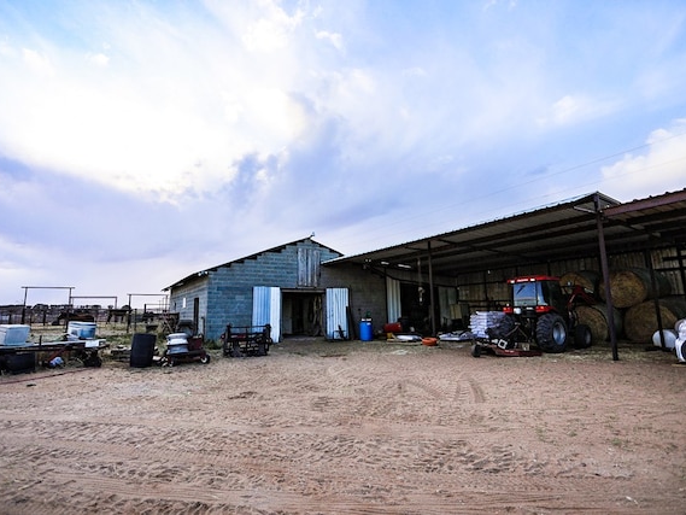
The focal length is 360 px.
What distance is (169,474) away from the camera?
2822mm

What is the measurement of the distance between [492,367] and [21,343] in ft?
33.8

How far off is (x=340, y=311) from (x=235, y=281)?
4796 mm

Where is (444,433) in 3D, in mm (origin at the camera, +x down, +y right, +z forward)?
(1771, 1013, 3662)

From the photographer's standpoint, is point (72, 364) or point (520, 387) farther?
point (72, 364)

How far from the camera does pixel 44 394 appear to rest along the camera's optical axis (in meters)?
5.62

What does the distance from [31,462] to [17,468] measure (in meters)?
0.13

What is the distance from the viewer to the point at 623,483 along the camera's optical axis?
258cm

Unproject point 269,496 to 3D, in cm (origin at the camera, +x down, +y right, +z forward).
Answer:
(165, -51, 249)

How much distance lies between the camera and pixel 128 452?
3.25 m

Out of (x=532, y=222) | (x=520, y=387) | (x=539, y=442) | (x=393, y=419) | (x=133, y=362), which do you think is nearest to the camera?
(x=539, y=442)

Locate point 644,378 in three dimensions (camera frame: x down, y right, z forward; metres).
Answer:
(1.92, 4.78, 5.88)

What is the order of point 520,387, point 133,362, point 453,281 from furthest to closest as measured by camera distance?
point 453,281 > point 133,362 > point 520,387

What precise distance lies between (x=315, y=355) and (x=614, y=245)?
11322 millimetres

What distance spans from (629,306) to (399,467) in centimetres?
1211

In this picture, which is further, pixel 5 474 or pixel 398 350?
pixel 398 350

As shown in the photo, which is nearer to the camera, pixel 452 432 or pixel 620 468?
pixel 620 468

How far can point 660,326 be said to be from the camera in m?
9.10

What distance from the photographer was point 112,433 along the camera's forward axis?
3766 mm

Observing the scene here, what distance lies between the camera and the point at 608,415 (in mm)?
4043

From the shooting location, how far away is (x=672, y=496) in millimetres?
2378

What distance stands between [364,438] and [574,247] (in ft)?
44.7

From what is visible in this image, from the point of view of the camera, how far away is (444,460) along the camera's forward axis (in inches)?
120
